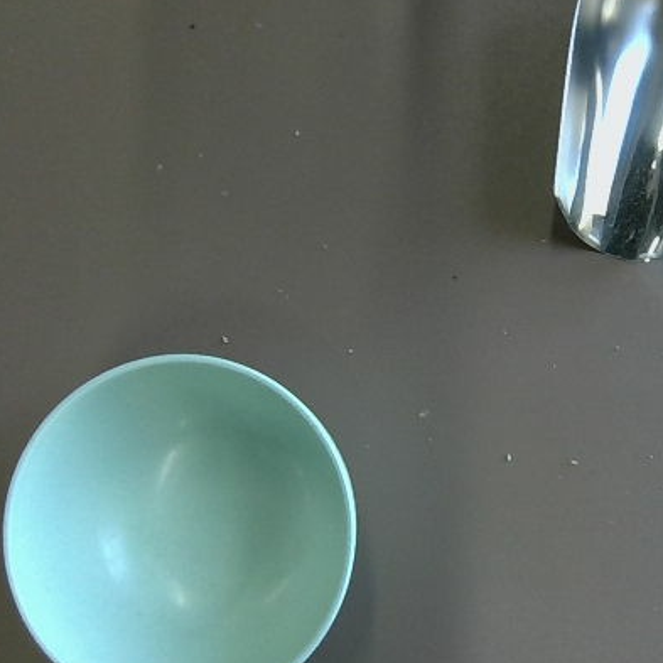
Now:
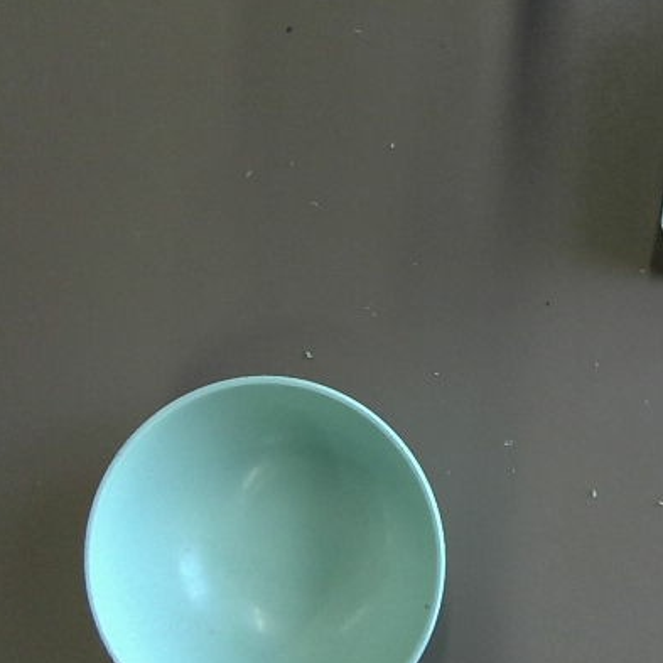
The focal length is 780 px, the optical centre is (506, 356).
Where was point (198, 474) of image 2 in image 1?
[117, 459]
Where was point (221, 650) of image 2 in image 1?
[148, 630]
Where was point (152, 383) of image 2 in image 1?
[72, 376]
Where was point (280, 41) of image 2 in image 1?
[184, 38]
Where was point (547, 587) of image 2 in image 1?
[468, 551]
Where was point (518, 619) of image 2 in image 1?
[442, 584]
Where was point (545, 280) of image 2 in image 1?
[451, 255]
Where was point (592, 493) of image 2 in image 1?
[507, 457]
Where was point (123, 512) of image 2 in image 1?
[41, 496]
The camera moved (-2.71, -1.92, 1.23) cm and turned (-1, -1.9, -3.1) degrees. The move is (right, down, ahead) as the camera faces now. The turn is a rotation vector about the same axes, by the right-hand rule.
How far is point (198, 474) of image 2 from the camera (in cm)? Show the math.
In image 1: (117, 459)
Lens distortion: small
Without the rotation = (117, 459) rotated by (1, 1.9, 3.1) degrees = (145, 424)
Shift in x = 145 - 198 = -53 px
Pixels from centre = 145 - 506 = -361 px
Depth = (focal length * move right - pixels from centre * move ahead) / shift = (780 * (-2.71) - (-361) * 1.23) / (-53) = (-2113.8 - (-444.03)) / (-53) = -1669.77 / (-53) = 31.5 cm
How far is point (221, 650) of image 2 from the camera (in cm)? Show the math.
In image 1: (148, 630)
Lens distortion: small
Without the rotation = (148, 630) rotated by (1, 1.9, 3.1) degrees = (167, 592)
Shift in y = 592 - 650 = -58 px
Pixels from centre = 592 - 356 = 236 px
Depth = (focal length * move down - pixels from centre * move ahead) / shift = (780 * (-1.92) - 236 * 1.23) / (-58) = (-1497.6 - 290.28) / (-58) = -1787.88 / (-58) = 30.8 cm
